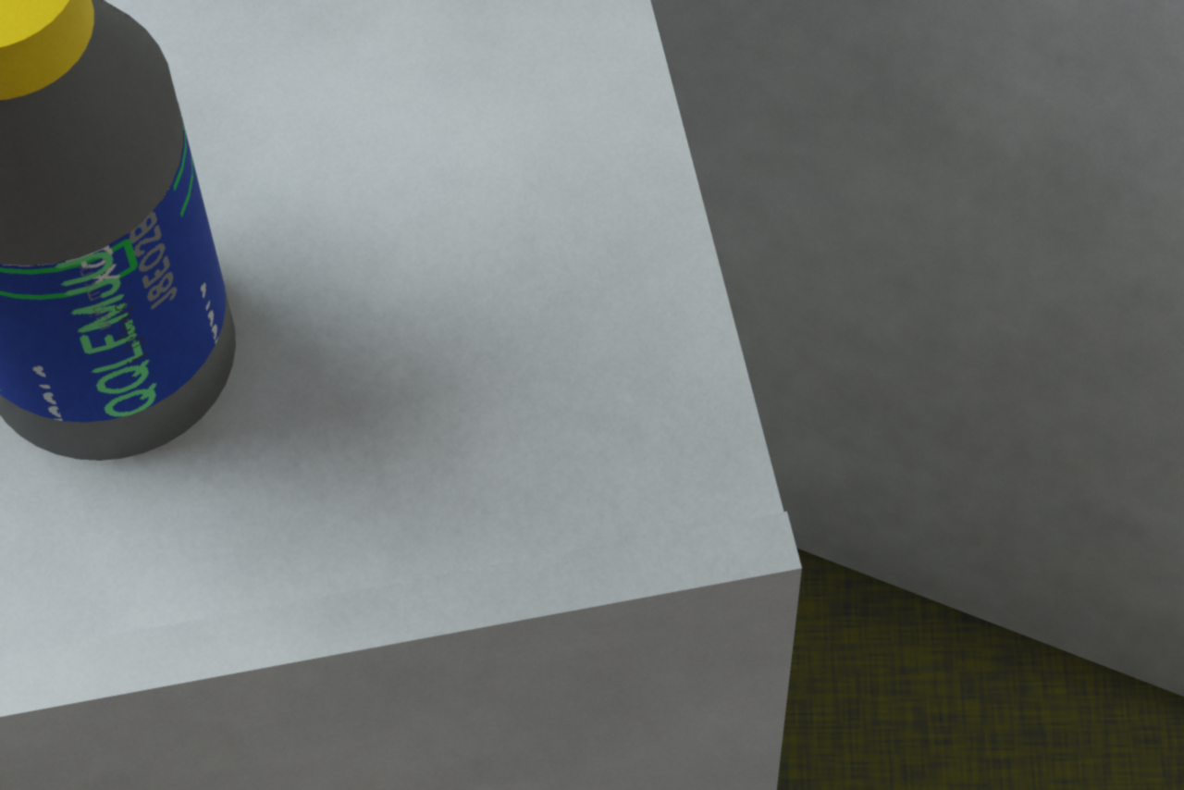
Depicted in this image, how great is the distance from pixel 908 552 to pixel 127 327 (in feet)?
2.29

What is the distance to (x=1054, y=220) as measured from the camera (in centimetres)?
89.7

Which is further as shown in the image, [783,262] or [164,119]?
[783,262]

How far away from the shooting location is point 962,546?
1111 mm

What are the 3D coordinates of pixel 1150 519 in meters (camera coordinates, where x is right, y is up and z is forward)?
(0.212, -0.047, 1.031)

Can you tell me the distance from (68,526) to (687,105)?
0.46 meters

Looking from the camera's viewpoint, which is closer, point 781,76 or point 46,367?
point 46,367

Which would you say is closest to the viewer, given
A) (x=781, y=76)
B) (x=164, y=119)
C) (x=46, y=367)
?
(x=164, y=119)

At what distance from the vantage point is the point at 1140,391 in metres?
0.96

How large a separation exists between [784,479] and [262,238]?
612 millimetres

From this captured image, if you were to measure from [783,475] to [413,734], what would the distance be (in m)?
0.61

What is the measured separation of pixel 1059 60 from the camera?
2.717 feet

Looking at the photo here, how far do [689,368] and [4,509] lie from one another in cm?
13.2

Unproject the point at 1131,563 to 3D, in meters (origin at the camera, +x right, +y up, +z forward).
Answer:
(0.212, -0.066, 1.064)

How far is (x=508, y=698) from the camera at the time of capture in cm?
52.4

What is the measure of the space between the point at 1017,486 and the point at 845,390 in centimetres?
7.7

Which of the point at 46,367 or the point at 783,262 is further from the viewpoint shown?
the point at 783,262

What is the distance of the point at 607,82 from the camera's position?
0.56 m

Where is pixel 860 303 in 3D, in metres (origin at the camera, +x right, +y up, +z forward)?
(0.098, 0.033, 0.991)

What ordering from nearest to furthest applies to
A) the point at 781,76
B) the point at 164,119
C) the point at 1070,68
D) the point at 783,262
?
the point at 164,119
the point at 1070,68
the point at 781,76
the point at 783,262

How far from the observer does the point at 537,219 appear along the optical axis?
1.769 feet

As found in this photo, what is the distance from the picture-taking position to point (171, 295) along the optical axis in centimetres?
48.1

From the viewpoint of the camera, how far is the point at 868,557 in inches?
45.47
